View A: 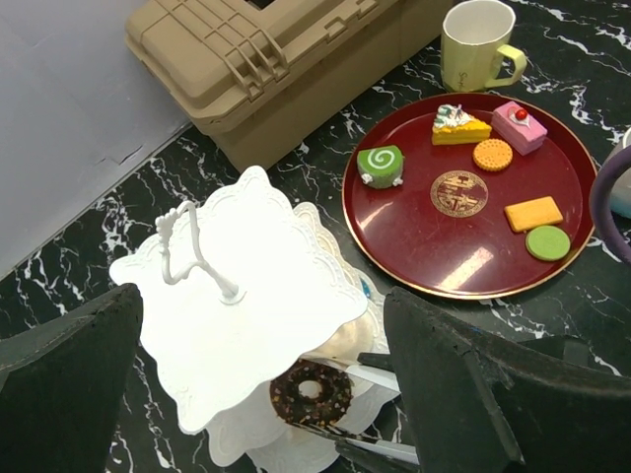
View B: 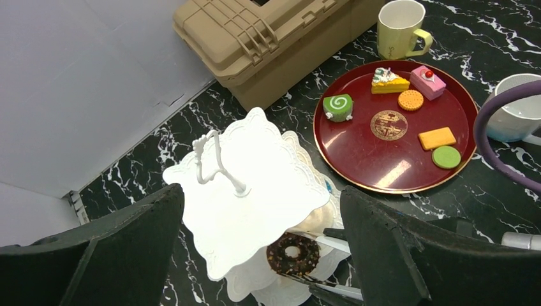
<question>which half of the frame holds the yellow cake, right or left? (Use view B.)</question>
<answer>Right.</answer>
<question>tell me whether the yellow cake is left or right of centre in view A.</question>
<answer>Right.</answer>
